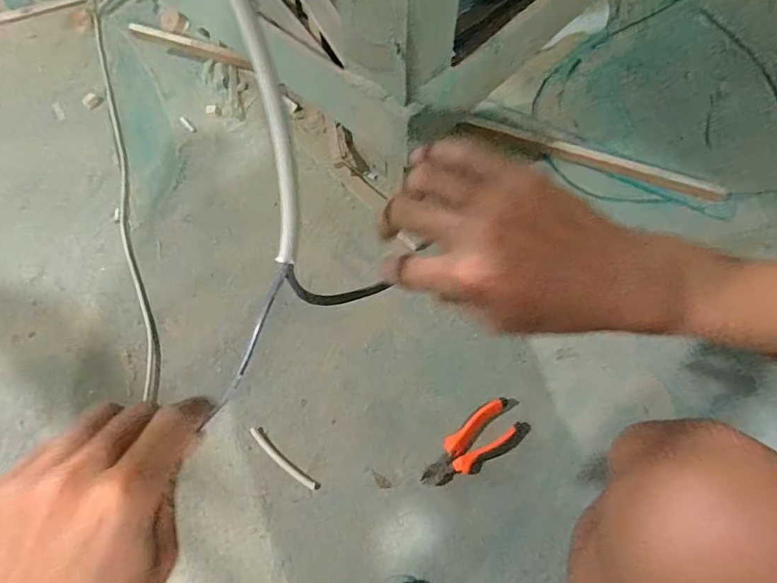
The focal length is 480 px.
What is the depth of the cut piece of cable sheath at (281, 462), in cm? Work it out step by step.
Edges: (250, 428), (316, 491)
Physical size parallel to the image plane ≈ 12.4 cm
Apparent size = √((316 − 250)² + (491 − 428)²) = 91 px
Depth = focal length × physical size ÷ apparent size = 480 × 12.4 ÷ 91 = 65.4 cm
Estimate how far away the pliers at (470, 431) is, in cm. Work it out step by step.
Edges: (423, 484), (518, 421)
Physical size parallel to the image plane ≈ 15.3 cm
Apparent size = √((518 − 423)² + (484 − 421)²) = 114 px
Depth = focal length × physical size ÷ apparent size = 480 × 15.3 ÷ 114 = 64.4 cm
